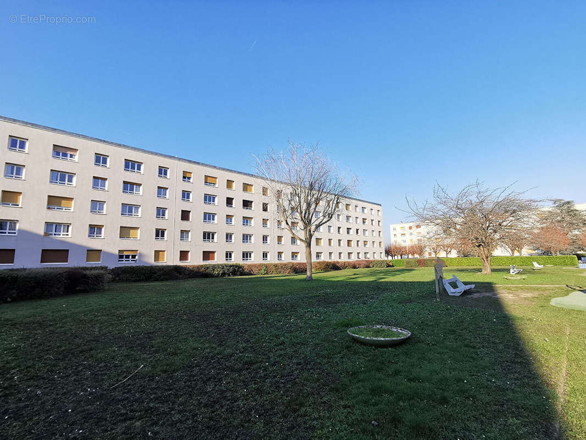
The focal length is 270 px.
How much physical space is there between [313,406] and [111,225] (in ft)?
99.2

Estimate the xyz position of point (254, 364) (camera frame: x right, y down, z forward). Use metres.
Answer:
(-0.63, 2.38, 4.36)

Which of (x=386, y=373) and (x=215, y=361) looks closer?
(x=386, y=373)

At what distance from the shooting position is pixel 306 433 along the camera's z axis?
8.74ft

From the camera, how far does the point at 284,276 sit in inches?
1055

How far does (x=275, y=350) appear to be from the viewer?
197 inches

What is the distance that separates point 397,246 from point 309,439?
7674cm

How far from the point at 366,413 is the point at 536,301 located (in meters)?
9.58

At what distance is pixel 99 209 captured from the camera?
26.7m

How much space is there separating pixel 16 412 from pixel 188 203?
1234 inches

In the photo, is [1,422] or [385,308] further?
[385,308]

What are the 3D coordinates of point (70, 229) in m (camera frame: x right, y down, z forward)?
(-20.84, 0.90, 24.78)

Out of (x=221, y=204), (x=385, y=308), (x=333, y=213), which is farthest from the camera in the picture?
(x=221, y=204)

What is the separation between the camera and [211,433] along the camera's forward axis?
8.79 feet

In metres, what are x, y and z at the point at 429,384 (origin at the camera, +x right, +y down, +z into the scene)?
(1.80, 2.16, 3.50)

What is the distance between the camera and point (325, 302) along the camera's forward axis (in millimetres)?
10125

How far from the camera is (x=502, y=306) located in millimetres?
8414

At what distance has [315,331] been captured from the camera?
6082mm

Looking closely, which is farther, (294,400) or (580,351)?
(580,351)

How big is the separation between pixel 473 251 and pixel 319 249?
27.8m

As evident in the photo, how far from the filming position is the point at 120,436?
265 centimetres

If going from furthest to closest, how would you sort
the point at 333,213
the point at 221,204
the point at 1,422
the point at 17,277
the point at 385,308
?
1. the point at 221,204
2. the point at 333,213
3. the point at 17,277
4. the point at 385,308
5. the point at 1,422

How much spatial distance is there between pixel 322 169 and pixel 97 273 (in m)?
16.5
